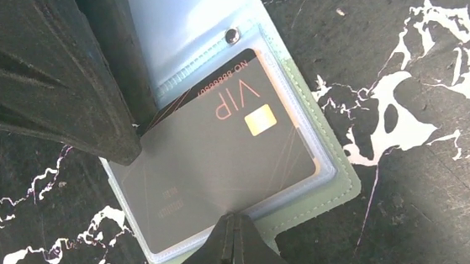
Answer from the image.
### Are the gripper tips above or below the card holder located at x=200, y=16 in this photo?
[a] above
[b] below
[b]

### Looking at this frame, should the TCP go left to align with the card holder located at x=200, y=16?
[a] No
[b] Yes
[b]

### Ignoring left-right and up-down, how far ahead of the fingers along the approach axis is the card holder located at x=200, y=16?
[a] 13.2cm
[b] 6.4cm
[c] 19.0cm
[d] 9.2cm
[b]

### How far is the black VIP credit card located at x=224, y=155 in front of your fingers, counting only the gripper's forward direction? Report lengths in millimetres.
21mm.

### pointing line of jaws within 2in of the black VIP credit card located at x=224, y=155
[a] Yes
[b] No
[a]

